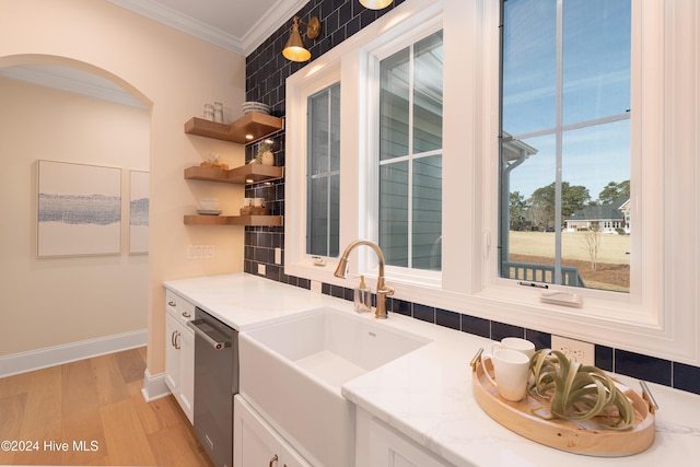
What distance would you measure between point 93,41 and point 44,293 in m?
2.25

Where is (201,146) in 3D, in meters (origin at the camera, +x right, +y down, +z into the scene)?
(-1.23, -0.72, 2.49)

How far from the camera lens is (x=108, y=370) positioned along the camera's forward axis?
2.70 metres

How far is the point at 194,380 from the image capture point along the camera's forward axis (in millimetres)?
1694

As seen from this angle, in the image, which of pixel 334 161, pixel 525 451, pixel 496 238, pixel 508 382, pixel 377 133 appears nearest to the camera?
pixel 525 451

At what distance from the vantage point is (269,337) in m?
1.37

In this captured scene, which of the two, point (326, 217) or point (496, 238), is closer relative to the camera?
point (496, 238)

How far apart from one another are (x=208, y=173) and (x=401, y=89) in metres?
1.59

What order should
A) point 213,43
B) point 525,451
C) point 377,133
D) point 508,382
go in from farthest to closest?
point 213,43 > point 377,133 > point 508,382 > point 525,451

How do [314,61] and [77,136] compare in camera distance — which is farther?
[77,136]

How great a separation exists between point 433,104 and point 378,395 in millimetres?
1311

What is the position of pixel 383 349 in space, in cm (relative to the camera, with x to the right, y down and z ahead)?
(15, 51, 132)

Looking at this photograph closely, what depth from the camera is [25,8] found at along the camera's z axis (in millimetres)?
1807

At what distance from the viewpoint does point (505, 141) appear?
1208 millimetres

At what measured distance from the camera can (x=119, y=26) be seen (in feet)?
6.96

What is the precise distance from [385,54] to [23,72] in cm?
319

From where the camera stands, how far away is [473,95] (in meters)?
1.19

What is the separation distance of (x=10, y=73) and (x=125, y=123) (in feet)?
2.71

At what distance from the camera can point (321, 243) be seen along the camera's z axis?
211 centimetres

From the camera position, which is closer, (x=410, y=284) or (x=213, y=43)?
(x=410, y=284)

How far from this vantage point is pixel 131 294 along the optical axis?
3201mm

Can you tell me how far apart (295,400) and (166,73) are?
2.56m

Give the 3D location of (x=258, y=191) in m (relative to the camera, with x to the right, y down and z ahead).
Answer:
(-0.78, -0.35, 2.56)
